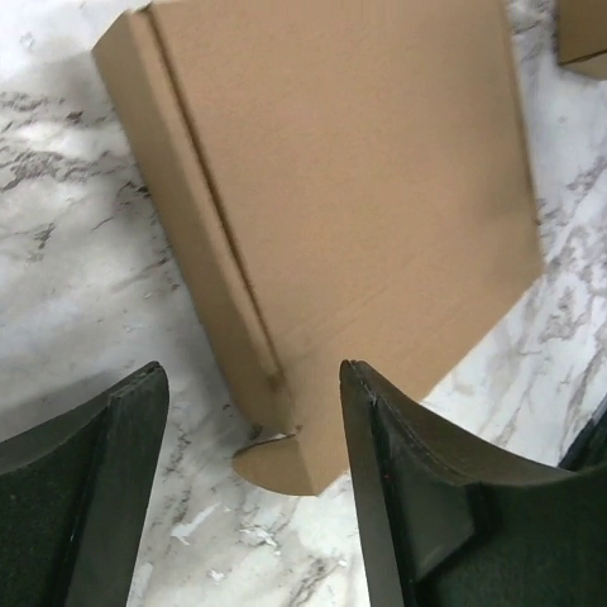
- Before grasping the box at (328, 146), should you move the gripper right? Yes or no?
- Yes.
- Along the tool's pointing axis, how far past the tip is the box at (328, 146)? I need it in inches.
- 2.6 inches.
